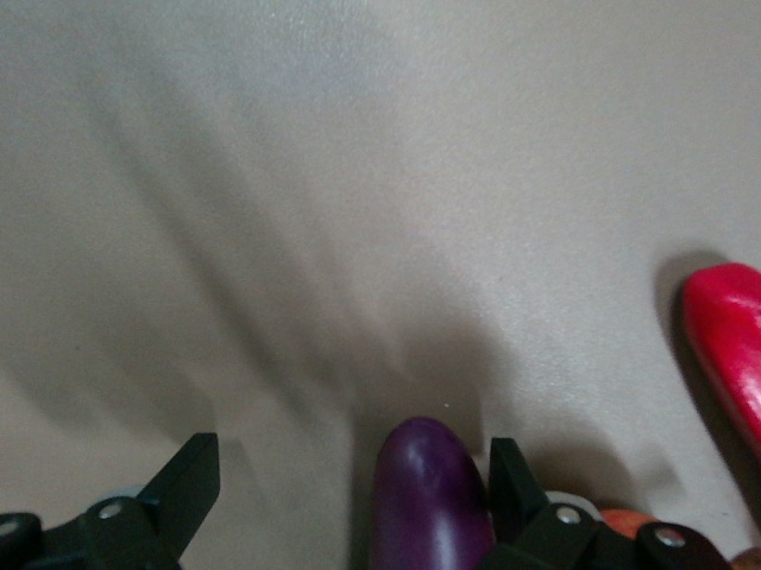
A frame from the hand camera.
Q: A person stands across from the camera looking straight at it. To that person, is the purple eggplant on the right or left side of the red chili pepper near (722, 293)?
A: right
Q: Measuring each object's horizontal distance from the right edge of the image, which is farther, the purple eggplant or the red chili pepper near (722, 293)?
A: the purple eggplant
